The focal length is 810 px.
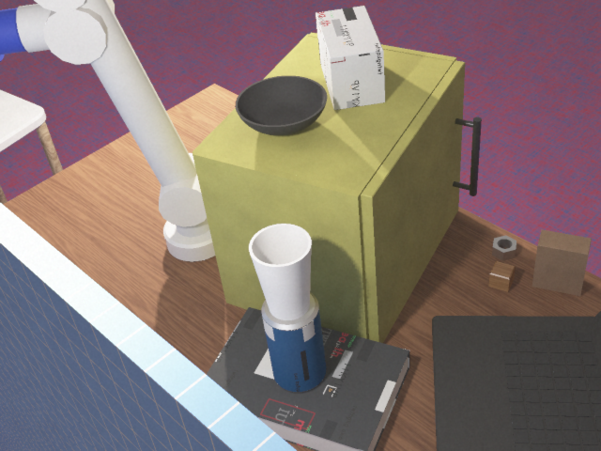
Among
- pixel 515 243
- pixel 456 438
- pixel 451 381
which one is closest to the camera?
pixel 456 438

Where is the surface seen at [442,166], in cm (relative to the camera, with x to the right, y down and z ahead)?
(19.5, -8.0, 110.8)

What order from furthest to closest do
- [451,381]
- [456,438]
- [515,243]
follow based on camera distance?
[515,243]
[451,381]
[456,438]

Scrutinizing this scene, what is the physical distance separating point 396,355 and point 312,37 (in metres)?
0.473

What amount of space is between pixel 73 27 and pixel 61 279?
0.575 m

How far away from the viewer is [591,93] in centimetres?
264.2

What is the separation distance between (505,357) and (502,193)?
1361 mm

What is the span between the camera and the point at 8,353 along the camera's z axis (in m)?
0.736

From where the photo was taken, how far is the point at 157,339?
0.437m

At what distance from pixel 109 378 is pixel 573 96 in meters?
2.428

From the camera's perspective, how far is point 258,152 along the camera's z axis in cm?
96.9

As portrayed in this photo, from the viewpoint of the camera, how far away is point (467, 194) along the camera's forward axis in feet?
7.621

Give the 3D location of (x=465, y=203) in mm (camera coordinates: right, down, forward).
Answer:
(468, -63, 2296)

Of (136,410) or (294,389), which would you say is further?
(294,389)

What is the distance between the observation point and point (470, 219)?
4.050ft

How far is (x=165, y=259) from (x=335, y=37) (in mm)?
441

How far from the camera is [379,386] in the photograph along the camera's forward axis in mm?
977

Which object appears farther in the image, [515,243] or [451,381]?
[515,243]

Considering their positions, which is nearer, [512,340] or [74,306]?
[74,306]

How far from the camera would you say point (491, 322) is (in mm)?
1063

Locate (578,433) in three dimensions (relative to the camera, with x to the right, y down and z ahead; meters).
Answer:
(0.319, 0.239, 0.928)

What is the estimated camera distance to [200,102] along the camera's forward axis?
5.096 feet

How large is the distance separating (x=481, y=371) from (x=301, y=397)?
22.7 cm
